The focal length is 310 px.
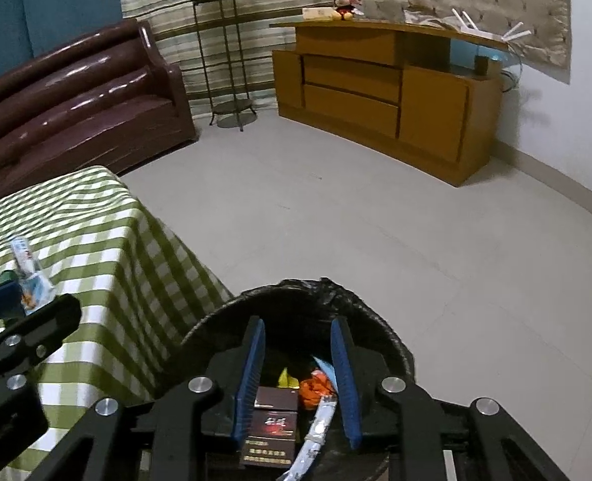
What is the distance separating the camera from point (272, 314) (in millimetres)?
315

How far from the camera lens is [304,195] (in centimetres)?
126.2

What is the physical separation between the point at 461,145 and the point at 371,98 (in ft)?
1.61

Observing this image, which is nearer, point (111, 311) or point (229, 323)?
point (111, 311)

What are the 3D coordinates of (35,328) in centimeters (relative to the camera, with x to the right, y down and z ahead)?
(-10.1, 3.3, 8.5)

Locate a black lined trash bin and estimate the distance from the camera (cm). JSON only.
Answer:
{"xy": [217, 327], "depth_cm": 29.3}

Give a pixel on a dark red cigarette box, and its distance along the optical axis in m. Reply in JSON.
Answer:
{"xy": [270, 433], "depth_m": 0.253}

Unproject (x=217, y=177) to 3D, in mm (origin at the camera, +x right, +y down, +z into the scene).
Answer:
(-373, -301, 1445)

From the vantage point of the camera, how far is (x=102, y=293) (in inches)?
6.81

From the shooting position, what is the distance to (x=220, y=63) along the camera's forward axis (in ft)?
5.95

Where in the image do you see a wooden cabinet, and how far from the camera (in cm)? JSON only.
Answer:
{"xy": [389, 90], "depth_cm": 123.2}

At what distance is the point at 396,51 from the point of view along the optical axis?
1056 mm

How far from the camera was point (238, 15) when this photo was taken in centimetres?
167.1

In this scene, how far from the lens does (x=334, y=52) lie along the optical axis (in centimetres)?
131.0

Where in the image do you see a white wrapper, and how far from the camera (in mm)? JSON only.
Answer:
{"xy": [310, 453], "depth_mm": 238}

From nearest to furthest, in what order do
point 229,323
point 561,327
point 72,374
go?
point 72,374 → point 229,323 → point 561,327

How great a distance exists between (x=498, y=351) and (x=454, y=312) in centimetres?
17.2

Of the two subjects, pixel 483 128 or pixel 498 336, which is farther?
pixel 483 128

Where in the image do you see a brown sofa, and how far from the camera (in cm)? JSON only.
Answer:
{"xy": [60, 110], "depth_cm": 148.3}

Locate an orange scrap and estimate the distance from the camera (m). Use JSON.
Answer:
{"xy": [315, 385], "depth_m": 0.304}

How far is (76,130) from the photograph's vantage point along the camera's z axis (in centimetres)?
147.9

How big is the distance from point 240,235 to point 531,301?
1019mm

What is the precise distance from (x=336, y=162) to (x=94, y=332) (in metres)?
1.39
